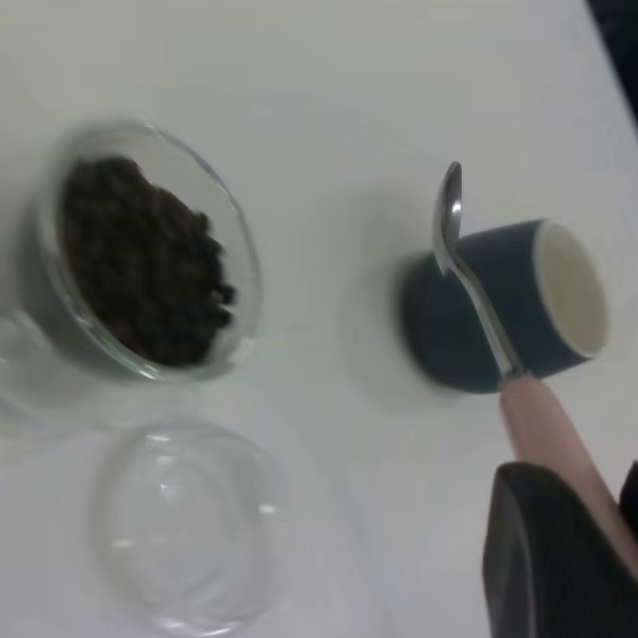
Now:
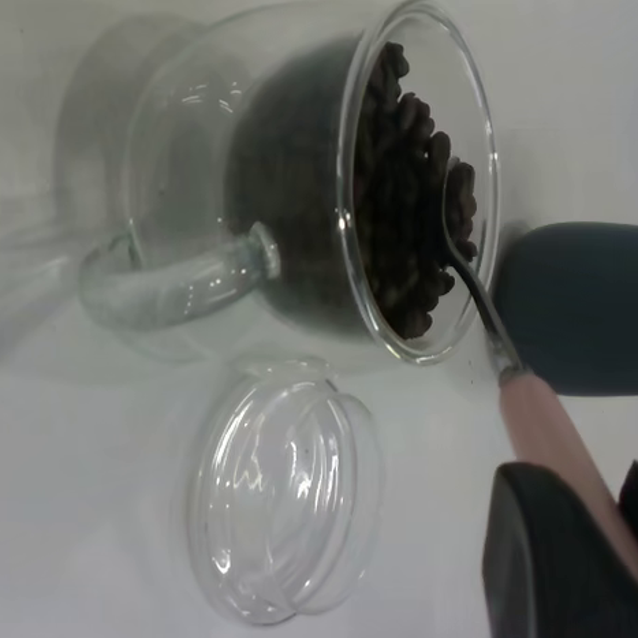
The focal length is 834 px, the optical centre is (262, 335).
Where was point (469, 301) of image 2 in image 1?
[245, 322]
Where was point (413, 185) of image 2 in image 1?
[157, 248]
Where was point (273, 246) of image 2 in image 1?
[22, 322]
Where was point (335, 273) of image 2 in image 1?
[64, 329]
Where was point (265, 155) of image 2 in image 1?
[12, 260]
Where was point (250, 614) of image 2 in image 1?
[187, 635]
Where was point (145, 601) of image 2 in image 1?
[69, 637]
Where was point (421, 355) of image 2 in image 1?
[194, 374]
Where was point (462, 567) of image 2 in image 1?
[441, 566]
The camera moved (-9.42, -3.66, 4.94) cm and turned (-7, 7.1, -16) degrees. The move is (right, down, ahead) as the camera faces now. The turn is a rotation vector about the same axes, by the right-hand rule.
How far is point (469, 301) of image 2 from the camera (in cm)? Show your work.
Match in image 1: (245, 322)
Lens distortion: small
With the camera's turn undone = (245, 322) rotated by (7, -7.1, 16) degrees = (160, 201)
Parallax in x = 160 - 469 = -309 px
Pixels from centre = 160 - 262 = -102 px
Depth = (focal length · move right - pixels from centre · move ahead) / parallax = (834 · (-9.42) - (-102) · 4.94) / (-309) = (-7856.28 - (-503.88)) / (-309) = -7352.4 / (-309) = 23.8 cm
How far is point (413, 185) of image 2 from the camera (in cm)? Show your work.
Match in image 1: (157, 248)
Lens distortion: small
With the camera's turn undone = (157, 248) rotated by (7, -7.1, 16) degrees = (92, 99)
Parallax in x = 92 - 413 = -321 px
Pixels from centre = 92 - 262 = -170 px
Depth = (focal length · move right - pixels from centre · move ahead) / parallax = (834 · (-9.42) - (-170) · 4.94) / (-321) = (-7856.28 - (-839.8)) / (-321) = -7016.48 / (-321) = 21.9 cm
